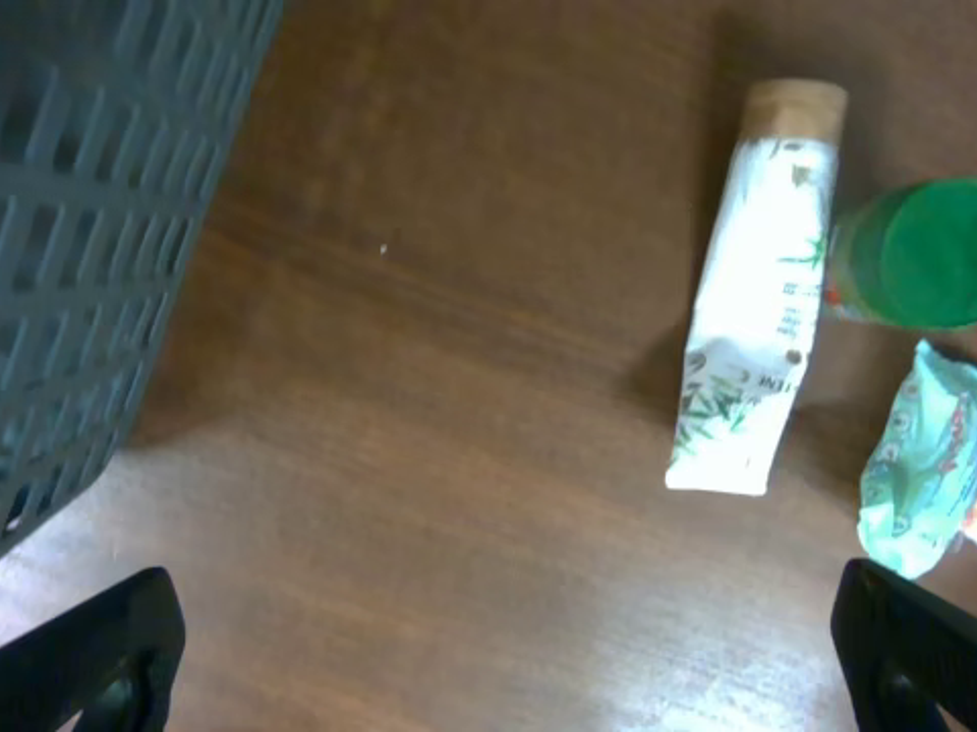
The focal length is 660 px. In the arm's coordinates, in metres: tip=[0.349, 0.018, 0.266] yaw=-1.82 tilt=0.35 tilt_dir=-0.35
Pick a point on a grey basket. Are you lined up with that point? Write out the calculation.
Grey basket: pixel (51, 110)
Where the gripper would land: (492, 372)
Offset right in the picture ≈ -0.116 m
Offset up in the picture ≈ 0.090 m
Picture right, in the arm's axes = (cos(yaw), sin(yaw)) = (cos(-1.82), sin(-1.82)) = (-0.247, -0.969)
Picture up, in the arm's axes = (-sin(yaw), cos(yaw)) = (0.969, -0.247)
Move = offset right × picture right + offset up × picture up = -0.116 × (-0.247, -0.969) + 0.090 × (0.969, -0.247) = (0.116, 0.090) m
Goal = tip + move = (0.349, 0.018) + (0.116, 0.090) = (0.465, 0.108) m
Distance to move = √(0.116² + 0.090²) = 0.147 m
Lined up (within 0.02 m)? 0.147 ≥ 0.02, so no
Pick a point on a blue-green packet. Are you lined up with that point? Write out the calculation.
Blue-green packet: pixel (955, 403)
Where the gripper would land: (492, 372)
Offset right in the picture ≈ 0.238 m
Offset up in the picture ≈ -0.012 m
Picture right, in the arm's axes = (cos(yaw), sin(yaw)) = (cos(-1.82), sin(-1.82)) = (-0.247, -0.969)
Picture up, in the arm's axes = (-sin(yaw), cos(yaw)) = (0.969, -0.247)
Move = offset right × picture right + offset up × picture up = 0.238 × (-0.247, -0.969) + (-0.012) × (0.969, -0.247) = (-0.070, -0.228) m
Goal = tip + move = (0.349, 0.018) + (-0.070, -0.228) = (0.279, -0.210) m
Distance to move = √((-0.070)² + (-0.228)²) = 0.239 m
Lined up (within 0.02 m)? 0.239 ≥ 0.02, so no
